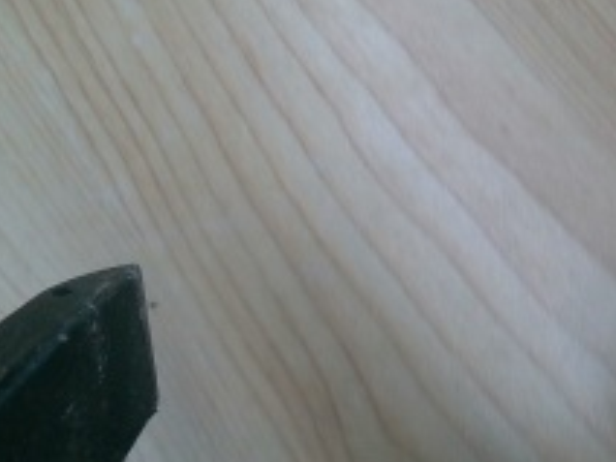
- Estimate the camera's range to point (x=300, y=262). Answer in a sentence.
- The depth is 5.1 inches.
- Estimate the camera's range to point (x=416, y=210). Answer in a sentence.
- The depth is 5.0 inches.
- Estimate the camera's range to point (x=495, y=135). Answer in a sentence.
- The depth is 5.0 inches.
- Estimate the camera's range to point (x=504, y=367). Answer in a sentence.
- The depth is 4.6 inches.
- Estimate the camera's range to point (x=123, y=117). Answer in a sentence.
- The depth is 5.7 inches.
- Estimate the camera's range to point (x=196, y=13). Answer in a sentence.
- The depth is 5.8 inches.
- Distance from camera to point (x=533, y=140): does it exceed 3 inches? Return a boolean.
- True
